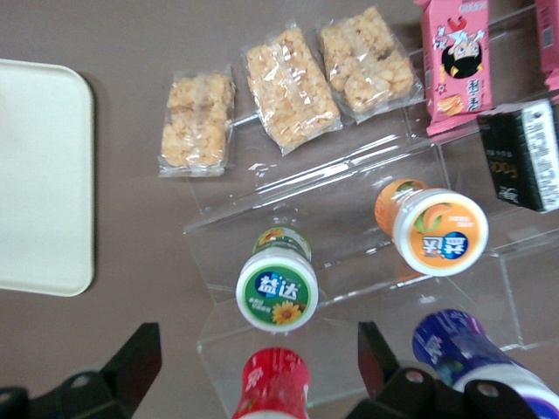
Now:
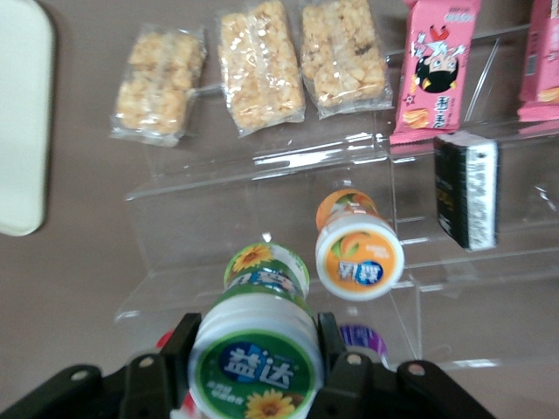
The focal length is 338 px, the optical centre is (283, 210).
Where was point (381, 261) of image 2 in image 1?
[465, 230]
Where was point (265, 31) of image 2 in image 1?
[291, 55]
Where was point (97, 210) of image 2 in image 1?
[145, 257]
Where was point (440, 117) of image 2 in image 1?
[474, 99]
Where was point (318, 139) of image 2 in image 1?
[353, 147]
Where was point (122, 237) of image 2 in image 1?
[173, 280]
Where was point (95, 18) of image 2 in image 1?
[129, 76]
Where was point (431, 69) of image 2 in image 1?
[456, 57]
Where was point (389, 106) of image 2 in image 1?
[422, 99]
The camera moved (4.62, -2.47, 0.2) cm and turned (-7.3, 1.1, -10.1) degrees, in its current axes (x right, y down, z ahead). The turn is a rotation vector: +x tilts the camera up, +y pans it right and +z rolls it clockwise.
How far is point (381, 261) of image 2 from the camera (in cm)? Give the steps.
Same point in image 1: (465, 230)
Lens distortion: small
With the camera's turn undone = (465, 230) rotated by (7.3, -1.1, 10.1) degrees = (453, 218)
Disparity in x = 453 − 381 = 72 px
Pixels from centre = 453 − 283 = 170 px
Depth = (focal length × move right − pixels from centre × move ahead) ÷ disparity = (338 × 4.62 − 170 × 0.2) ÷ 72 = (1561.56 − 34) ÷ 72 = 1527.56 ÷ 72 = 21.2 cm
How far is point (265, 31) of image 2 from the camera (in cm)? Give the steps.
Same point in image 1: (291, 55)
Lens distortion: small
With the camera's turn undone = (291, 55) rotated by (7.3, -1.1, 10.1) degrees = (318, 3)
Disparity in x = 318 − 265 = 53 px
Pixels from centre = 318 − 283 = 35 px
Depth = (focal length × move right − pixels from centre × move ahead) ÷ disparity = (338 × 4.62 − 35 × 0.2) ÷ 53 = (1561.56 − 7) ÷ 53 = 1554.56 ÷ 53 = 29.3 cm
